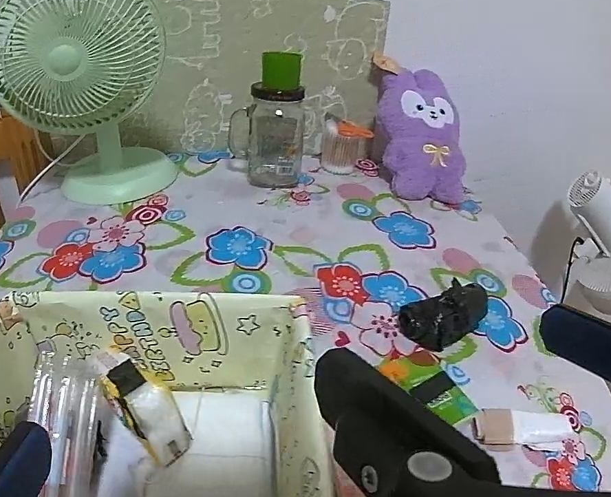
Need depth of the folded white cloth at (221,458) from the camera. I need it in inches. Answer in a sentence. The camera is separated from the folded white cloth at (221,458) by 8.7 inches.
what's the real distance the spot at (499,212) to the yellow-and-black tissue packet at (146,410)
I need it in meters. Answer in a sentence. The distance of the spot at (499,212) from the yellow-and-black tissue packet at (146,410) is about 0.835 meters.
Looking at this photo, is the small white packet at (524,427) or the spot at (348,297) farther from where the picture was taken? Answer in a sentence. Comparing how far the small white packet at (524,427) and the spot at (348,297) are from the camera, the farther is the spot at (348,297).
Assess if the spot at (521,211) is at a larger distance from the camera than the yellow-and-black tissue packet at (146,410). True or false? true
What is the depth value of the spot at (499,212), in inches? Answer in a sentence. From the viewpoint of this photo, the spot at (499,212) is 33.1 inches away.
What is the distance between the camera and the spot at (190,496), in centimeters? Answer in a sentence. The spot at (190,496) appears at a camera distance of 19.8 centimeters.
